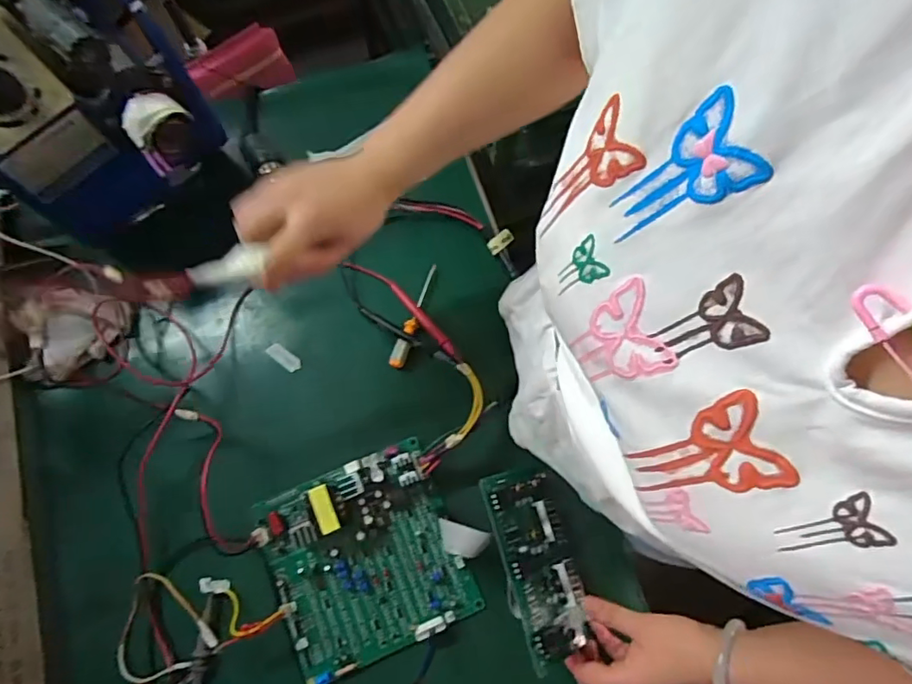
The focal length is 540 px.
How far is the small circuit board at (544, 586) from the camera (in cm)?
50.6
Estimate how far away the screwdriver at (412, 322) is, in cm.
60.0
